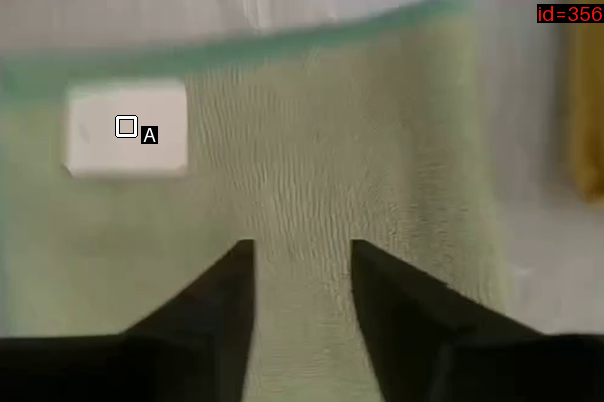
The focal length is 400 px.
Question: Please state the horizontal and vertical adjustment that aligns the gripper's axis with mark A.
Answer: 69 mm to the left, then 22 mm up.

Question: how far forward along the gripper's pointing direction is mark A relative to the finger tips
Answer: 64 mm.

